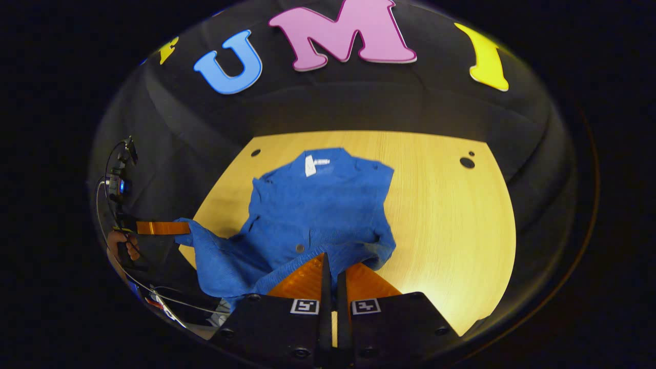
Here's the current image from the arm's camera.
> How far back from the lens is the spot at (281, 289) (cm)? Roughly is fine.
8cm.
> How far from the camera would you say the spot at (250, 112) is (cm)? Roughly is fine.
61cm.
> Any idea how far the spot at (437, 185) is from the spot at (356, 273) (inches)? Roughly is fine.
16in.
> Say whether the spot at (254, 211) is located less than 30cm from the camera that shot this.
No.
